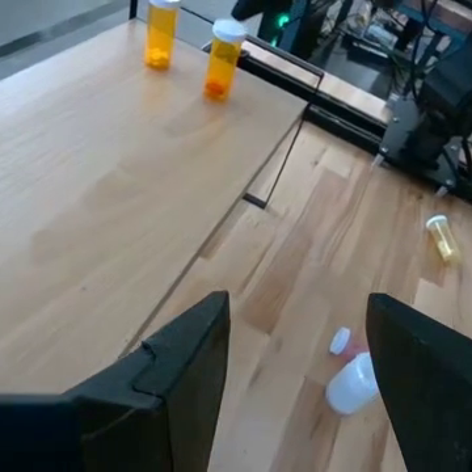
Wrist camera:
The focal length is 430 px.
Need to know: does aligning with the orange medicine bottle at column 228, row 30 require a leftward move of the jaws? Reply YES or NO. YES.
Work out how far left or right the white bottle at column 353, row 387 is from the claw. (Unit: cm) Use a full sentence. I need to move sideways to line up with the white bottle at column 353, row 387, and the move is 6.0 centimeters right.
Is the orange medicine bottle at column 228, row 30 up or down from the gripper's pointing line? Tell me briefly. Move up.
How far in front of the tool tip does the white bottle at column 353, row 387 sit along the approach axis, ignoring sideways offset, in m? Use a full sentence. Counting only the direction the gripper points, the white bottle at column 353, row 387 is ahead of the jaw tips by 0.190 meters.
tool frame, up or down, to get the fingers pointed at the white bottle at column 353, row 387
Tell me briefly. It's down in the gripper's frame.
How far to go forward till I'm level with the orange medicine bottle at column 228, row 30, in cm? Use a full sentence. In the pointing direction, the distance still to close between the jaws and the orange medicine bottle at column 228, row 30 is 27.4 centimeters.
